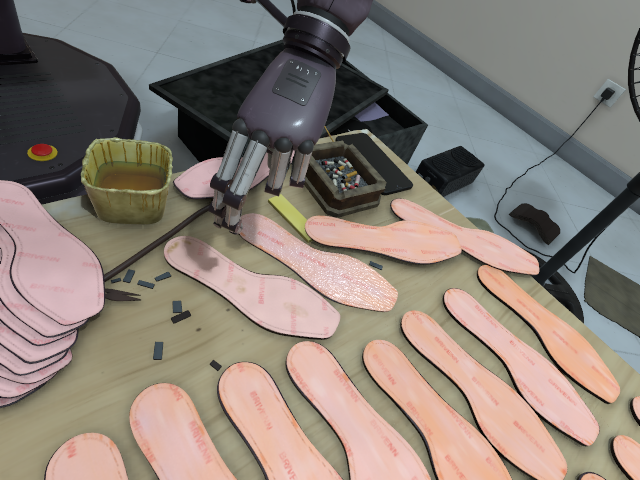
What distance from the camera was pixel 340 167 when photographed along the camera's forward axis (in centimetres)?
68.6

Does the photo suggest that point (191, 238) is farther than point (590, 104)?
No

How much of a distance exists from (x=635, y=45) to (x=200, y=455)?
990 millimetres

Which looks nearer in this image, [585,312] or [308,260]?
[308,260]

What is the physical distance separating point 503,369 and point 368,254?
0.776 feet

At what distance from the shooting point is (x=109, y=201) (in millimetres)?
489

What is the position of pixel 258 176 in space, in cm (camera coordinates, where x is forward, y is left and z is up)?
(64.8, 9.7, 10.0)

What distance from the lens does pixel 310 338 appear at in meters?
0.491

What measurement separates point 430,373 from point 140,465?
330 mm

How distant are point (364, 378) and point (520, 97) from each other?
1.959 meters

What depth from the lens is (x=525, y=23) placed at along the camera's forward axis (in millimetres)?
1865

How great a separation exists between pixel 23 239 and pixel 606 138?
2090 millimetres

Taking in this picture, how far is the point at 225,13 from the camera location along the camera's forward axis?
6.560 ft

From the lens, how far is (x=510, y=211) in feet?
4.968

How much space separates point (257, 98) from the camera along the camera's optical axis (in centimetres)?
36.5

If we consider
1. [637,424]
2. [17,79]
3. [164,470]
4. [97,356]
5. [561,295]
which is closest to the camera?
[164,470]

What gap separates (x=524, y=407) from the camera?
1.645 ft

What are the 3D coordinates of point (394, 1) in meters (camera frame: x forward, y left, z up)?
(2.339, -0.425, 1.362)

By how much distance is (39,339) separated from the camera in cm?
39.4

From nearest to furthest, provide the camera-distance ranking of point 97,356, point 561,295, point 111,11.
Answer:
point 97,356 < point 561,295 < point 111,11

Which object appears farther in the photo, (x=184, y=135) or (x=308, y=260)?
(x=184, y=135)

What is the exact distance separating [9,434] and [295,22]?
1.441 ft

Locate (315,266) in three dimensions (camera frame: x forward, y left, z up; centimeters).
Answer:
(56.6, 0.6, -3.7)
